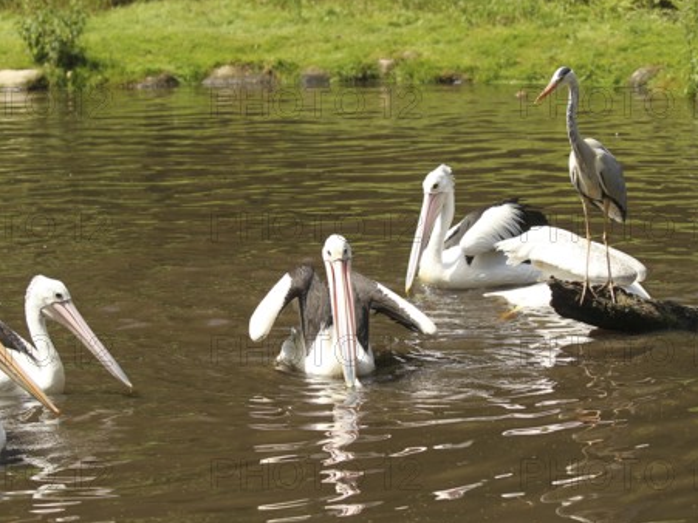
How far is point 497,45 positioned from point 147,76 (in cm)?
565

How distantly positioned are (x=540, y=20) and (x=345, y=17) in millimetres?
4452

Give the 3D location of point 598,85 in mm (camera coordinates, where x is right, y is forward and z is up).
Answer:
(3640, 42006, 2566)

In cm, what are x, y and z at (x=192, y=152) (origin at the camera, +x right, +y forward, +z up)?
(-171, 3147, 119)

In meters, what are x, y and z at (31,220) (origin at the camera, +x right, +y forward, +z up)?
(-2.56, 23.19, 0.33)

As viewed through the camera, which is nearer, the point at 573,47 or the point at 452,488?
the point at 452,488

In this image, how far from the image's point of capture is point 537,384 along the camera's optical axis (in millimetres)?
14089

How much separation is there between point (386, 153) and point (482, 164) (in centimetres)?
194

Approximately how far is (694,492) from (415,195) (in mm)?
14339

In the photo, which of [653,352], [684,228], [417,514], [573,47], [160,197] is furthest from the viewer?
[573,47]

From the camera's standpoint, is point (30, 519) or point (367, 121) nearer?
point (30, 519)

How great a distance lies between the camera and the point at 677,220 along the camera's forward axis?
878 inches

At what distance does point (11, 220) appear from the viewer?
23.2 metres

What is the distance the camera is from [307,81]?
149ft

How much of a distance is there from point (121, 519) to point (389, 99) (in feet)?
101

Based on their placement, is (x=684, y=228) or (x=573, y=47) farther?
(x=573, y=47)

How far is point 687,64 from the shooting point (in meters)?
39.7

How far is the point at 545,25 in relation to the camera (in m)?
47.0

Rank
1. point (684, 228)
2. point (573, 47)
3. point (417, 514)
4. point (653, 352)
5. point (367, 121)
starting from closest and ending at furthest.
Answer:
point (417, 514)
point (653, 352)
point (684, 228)
point (367, 121)
point (573, 47)

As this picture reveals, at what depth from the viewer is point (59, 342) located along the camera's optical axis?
16.4 meters

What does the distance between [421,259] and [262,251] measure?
5.10 feet

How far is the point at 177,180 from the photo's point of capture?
27552 mm

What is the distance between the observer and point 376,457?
11850 millimetres
